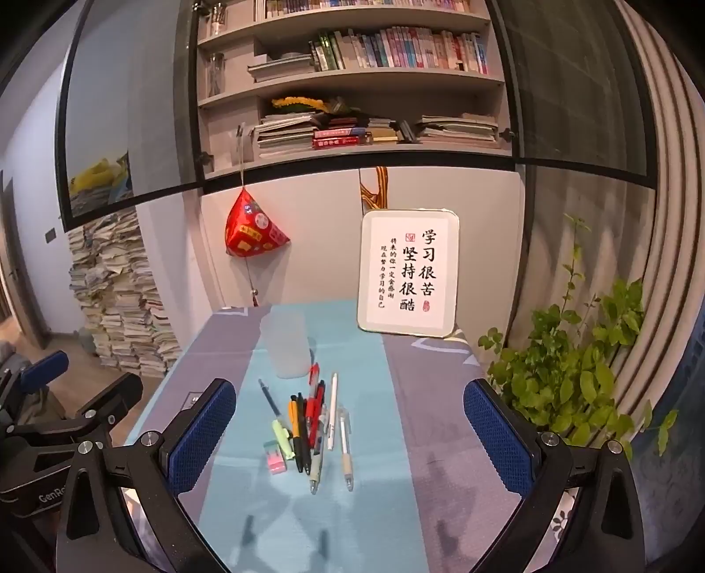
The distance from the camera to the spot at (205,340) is 55cm.
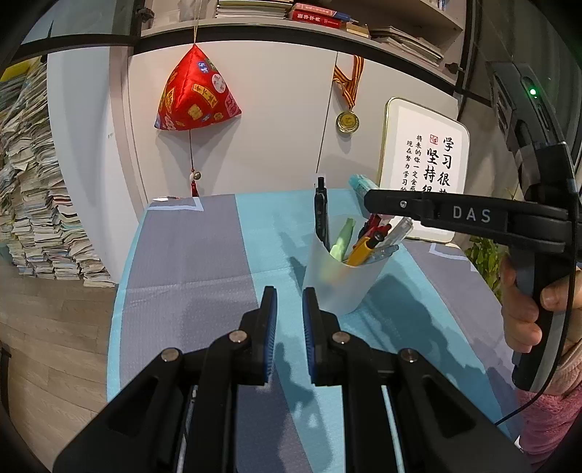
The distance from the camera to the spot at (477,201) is 7cm.
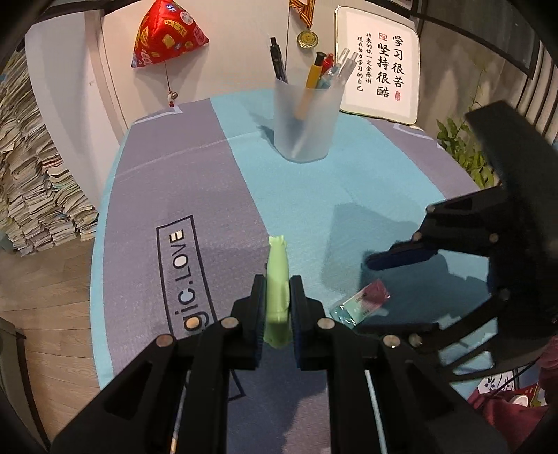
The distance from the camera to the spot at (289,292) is 11cm.
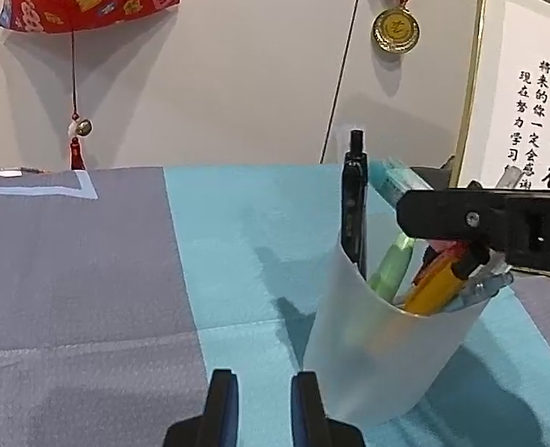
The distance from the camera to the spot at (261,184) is 41cm.
